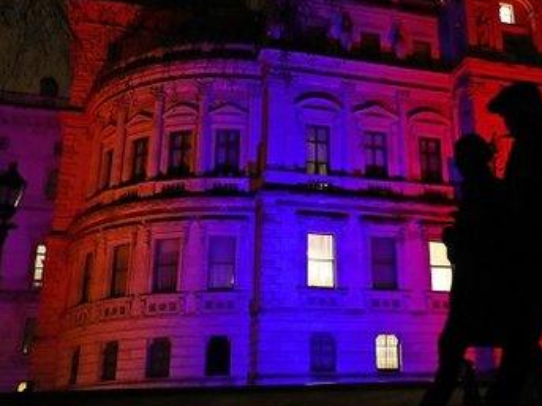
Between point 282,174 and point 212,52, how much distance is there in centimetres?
595

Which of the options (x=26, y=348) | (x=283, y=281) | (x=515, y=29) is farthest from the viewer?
(x=26, y=348)

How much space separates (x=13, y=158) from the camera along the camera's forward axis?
38590mm

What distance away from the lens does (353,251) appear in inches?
957

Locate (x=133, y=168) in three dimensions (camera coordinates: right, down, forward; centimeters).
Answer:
(-529, -142, 2666)

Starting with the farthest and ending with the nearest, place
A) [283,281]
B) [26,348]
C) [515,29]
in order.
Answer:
[26,348], [515,29], [283,281]

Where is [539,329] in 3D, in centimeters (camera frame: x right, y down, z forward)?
(139, 66, 325)

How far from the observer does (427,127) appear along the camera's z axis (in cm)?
2705

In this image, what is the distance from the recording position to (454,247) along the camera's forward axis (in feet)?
11.5

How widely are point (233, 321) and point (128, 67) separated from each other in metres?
11.5

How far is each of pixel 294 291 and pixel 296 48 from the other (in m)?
9.84

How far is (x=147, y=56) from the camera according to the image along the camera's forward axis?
89.7 feet

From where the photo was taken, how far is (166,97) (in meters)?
26.5

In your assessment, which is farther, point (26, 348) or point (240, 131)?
point (26, 348)

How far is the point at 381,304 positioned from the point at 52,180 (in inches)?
882

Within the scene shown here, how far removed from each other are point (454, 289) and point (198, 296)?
20.7 m

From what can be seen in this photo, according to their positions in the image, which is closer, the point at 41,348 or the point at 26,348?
the point at 41,348

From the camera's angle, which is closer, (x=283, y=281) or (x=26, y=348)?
(x=283, y=281)

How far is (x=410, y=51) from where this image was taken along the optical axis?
94.6ft

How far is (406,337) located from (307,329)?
3684 millimetres

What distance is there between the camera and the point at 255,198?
975 inches

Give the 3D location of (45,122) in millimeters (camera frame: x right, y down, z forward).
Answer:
(-12662, -4688, 39139)

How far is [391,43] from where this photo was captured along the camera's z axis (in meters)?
28.7
